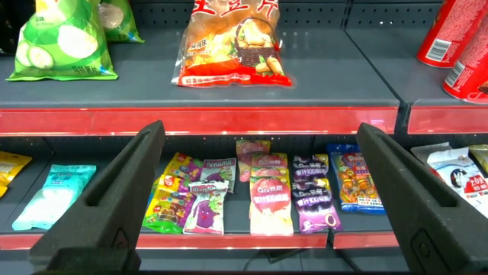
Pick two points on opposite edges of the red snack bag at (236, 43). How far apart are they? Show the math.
True span ≈ 15.6 cm
Endpoints: (181, 43), (278, 43)
Span in pixels = 278 - 181 = 97 px
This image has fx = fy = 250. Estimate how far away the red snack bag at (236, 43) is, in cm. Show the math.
Distance from the camera = focal length × true span / span in pixels = 250 × 15.6 / 97 = 40.2 cm
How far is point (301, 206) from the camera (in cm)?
68.6
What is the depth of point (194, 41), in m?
0.391
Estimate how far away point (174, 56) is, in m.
0.464
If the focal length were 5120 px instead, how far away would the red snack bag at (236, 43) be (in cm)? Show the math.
Distance from the camera = focal length × true span / span in pixels = 5120 × 15.6 / 97 = 823.4 cm
